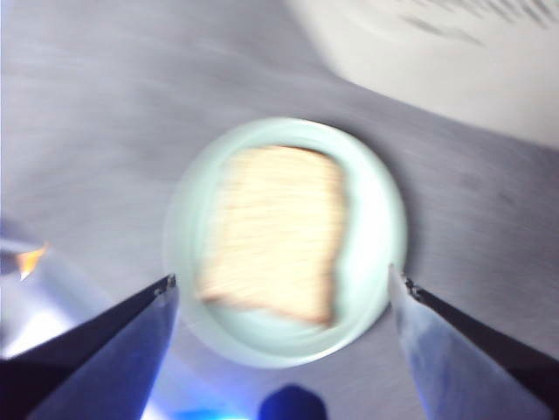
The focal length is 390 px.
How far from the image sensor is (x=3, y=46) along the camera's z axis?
0.60 metres

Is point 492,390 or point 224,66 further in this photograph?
point 224,66

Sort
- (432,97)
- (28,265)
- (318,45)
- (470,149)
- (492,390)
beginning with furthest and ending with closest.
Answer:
(28,265)
(318,45)
(470,149)
(432,97)
(492,390)

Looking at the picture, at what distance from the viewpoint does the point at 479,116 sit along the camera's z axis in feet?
0.86

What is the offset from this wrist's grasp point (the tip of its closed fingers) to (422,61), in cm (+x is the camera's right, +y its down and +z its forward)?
(8.0, -11.2, 9.9)

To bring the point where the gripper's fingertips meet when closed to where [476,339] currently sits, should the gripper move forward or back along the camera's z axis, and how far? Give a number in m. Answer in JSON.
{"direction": "back", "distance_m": 0.063}

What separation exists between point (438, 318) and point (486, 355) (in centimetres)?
1.7

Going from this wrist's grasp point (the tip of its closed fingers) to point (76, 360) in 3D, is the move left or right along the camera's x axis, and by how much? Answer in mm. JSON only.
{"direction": "left", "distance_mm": 33}

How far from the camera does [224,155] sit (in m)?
0.39

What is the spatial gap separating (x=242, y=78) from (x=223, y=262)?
0.19 metres

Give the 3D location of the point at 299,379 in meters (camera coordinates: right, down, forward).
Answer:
(0.010, 0.132, 0.307)

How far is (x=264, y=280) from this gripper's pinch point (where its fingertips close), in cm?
18.6

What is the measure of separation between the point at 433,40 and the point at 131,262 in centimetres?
33.7

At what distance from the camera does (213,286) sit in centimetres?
33.3

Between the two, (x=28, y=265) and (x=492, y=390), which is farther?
(x=28, y=265)

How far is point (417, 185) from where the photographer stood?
11.88 inches

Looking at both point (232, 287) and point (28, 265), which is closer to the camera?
point (232, 287)

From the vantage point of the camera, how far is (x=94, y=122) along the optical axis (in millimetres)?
474

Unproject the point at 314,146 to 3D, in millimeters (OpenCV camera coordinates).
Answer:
(23, -52, 330)

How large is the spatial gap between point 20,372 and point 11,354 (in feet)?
1.63

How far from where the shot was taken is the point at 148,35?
1.534ft

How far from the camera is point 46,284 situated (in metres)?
0.45

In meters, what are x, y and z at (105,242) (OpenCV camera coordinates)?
(-0.194, 0.036, 0.424)

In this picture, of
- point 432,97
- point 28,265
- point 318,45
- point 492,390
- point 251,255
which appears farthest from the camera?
point 28,265

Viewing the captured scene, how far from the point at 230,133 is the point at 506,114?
0.24 metres

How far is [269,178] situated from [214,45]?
7.25 inches

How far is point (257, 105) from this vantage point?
0.38 m
